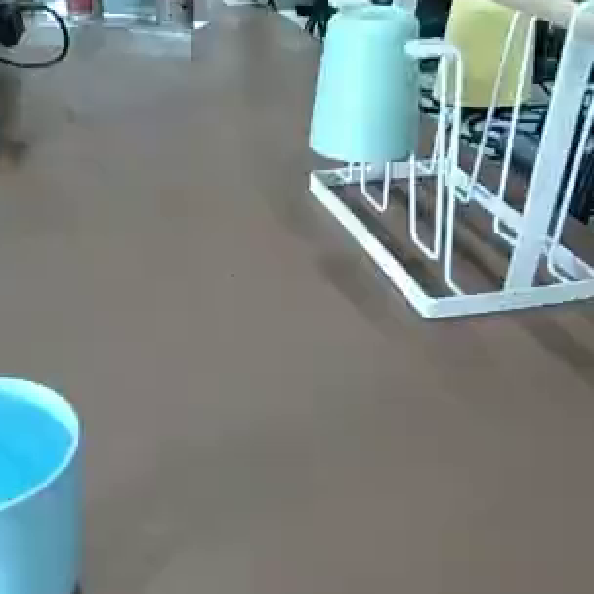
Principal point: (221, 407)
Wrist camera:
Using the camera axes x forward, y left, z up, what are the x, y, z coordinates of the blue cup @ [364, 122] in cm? [49.6, -9.4, 18.8]
